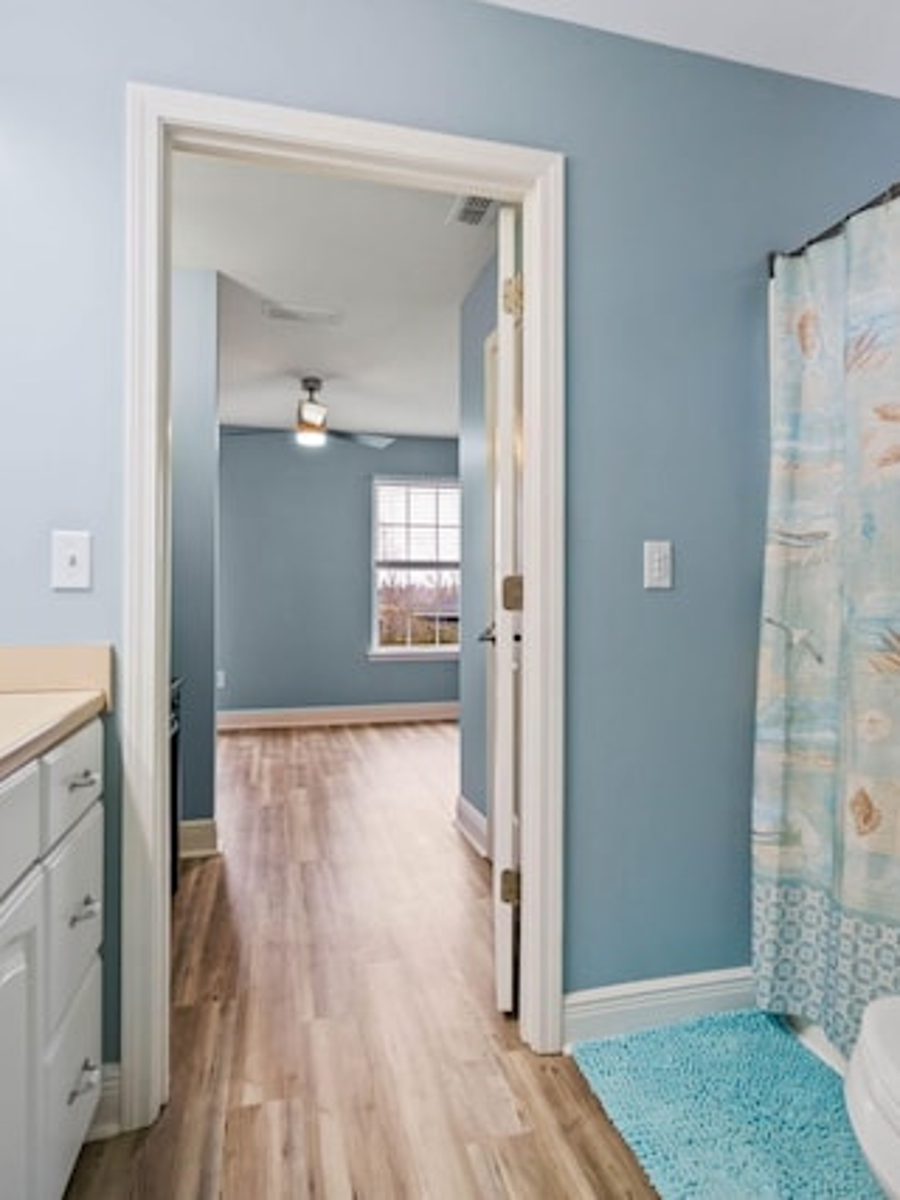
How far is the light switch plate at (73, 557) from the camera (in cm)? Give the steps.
Edges: (70, 530), (70, 591)
Physical span: about 12.0 cm
Span in pixels = 591 - 530 = 61 px
Focal length: about 750 px
Depth = focal length * physical span / span in pixels = 750 * 12.0 / 61 = 147.5 cm
